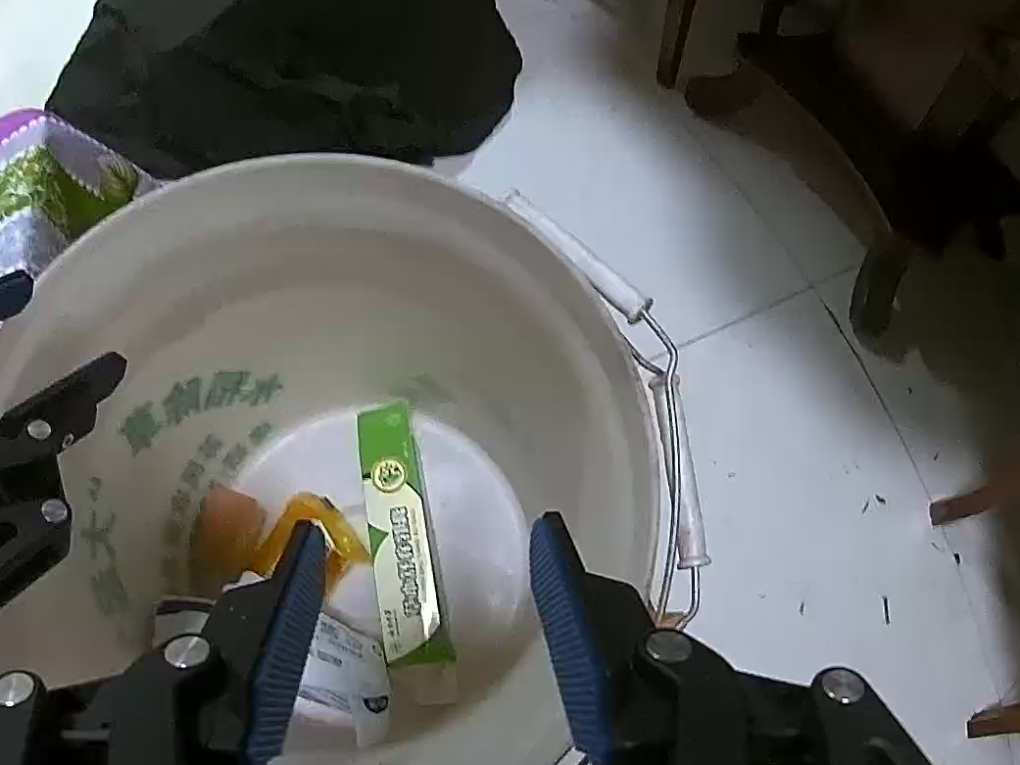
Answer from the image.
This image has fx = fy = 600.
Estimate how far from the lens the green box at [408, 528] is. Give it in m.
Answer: 0.335
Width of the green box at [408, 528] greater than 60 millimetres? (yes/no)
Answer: no
